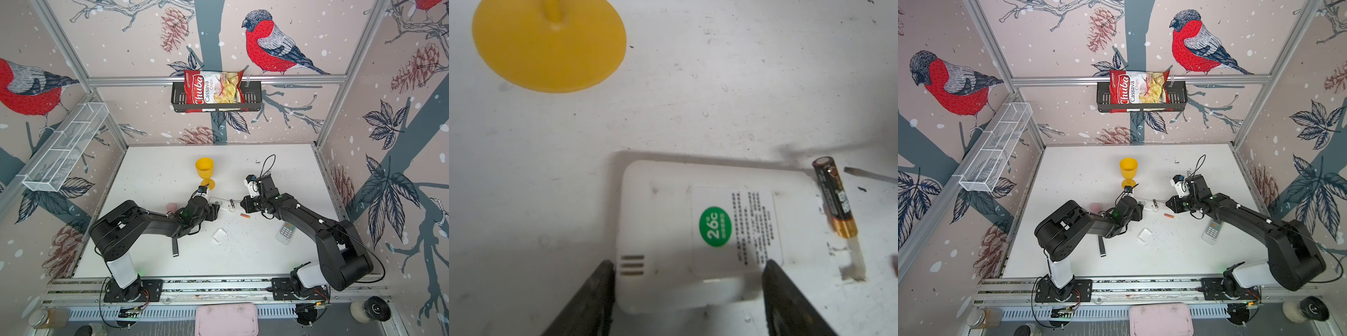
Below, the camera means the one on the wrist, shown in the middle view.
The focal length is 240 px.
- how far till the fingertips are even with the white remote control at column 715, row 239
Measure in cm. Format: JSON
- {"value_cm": 0.8}
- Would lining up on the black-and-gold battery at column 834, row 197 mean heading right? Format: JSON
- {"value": true}
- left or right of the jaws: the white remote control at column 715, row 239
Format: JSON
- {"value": "right"}
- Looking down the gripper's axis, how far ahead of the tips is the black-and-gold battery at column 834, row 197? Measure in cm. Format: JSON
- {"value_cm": 3.8}
